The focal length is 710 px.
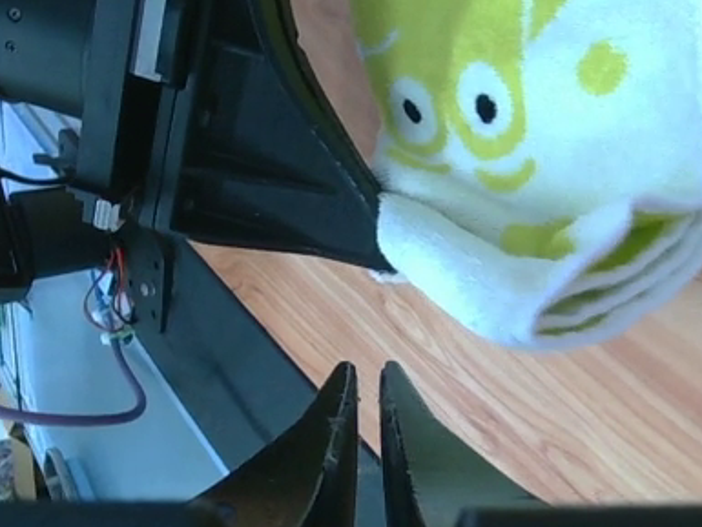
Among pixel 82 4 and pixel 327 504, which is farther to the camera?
pixel 82 4

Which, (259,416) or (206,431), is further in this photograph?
(206,431)

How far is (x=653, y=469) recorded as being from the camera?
0.204m

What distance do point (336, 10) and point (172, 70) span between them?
11.1cm

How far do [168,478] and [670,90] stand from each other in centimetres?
48.1

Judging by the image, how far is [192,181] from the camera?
0.225 meters

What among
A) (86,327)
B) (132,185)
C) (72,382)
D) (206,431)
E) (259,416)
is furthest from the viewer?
(72,382)

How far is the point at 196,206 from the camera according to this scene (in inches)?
9.21

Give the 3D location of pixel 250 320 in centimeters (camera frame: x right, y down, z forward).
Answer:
(-5.5, 3.1, 39.1)

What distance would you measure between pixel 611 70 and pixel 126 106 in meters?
0.131

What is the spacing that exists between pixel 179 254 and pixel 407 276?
260 millimetres

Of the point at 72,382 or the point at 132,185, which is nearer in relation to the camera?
the point at 132,185

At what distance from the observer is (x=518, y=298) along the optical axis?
0.177 meters

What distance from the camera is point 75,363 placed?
70.8cm

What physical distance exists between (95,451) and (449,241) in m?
0.602

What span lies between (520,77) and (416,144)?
0.050 metres

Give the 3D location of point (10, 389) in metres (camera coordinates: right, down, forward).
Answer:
(-0.514, 0.190, 1.071)

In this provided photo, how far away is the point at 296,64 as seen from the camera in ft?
0.731

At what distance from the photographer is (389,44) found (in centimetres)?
24.4

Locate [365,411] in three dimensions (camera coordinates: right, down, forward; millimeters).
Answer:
(7, 68, 322)

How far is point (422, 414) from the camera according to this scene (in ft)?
0.365

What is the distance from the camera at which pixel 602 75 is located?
183 millimetres

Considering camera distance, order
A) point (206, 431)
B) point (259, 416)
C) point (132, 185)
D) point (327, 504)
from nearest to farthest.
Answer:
1. point (327, 504)
2. point (132, 185)
3. point (259, 416)
4. point (206, 431)
